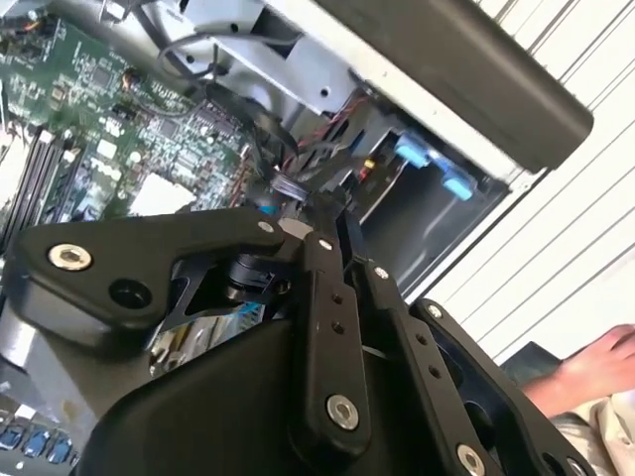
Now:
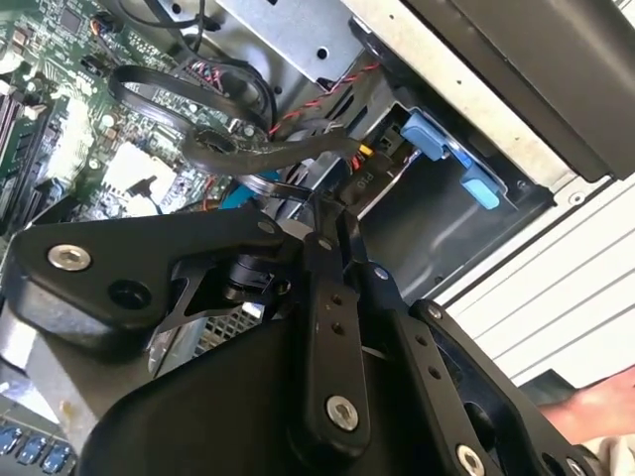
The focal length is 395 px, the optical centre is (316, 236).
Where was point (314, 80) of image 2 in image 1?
[319, 113]
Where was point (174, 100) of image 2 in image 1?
[191, 135]
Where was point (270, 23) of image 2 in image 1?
[281, 72]
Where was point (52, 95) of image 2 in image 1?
[85, 139]
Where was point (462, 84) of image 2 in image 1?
[437, 114]
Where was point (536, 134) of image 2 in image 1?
[492, 143]
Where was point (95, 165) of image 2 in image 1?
[123, 195]
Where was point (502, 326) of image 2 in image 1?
[488, 305]
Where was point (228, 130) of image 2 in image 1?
[240, 156]
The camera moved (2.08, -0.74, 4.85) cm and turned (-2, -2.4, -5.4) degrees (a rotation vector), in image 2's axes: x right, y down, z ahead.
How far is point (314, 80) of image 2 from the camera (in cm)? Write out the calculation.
Match in image 1: (319, 113)
Lens distortion: small
Without the rotation = (319, 113) rotated by (2, 2.4, 5.4) degrees = (348, 99)
Parallax in x = 348 - 314 = 34 px
Pixels from centre = 348 - 316 = 32 px
Depth = (focal length · move right - pixels from centre · move ahead) / parallax = (395 · 2.08 - 32 · 4.85) / 34 = (821.6 - 155.2) / 34 = 666.4 / 34 = 19.6 cm
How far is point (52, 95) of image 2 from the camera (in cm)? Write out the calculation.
Match in image 1: (85, 139)
Lens distortion: small
Without the rotation = (85, 139) rotated by (2, 2.4, 5.4) degrees = (115, 106)
Parallax in x = 115 - 52 = 63 px
Pixels from centre = 115 - 316 = -201 px
Depth = (focal length · move right - pixels from centre · move ahead) / parallax = (395 · 2.08 - (-201) · 4.85) / 63 = (821.6 - (-974.85)) / 63 = 1796.45 / 63 = 28.5 cm
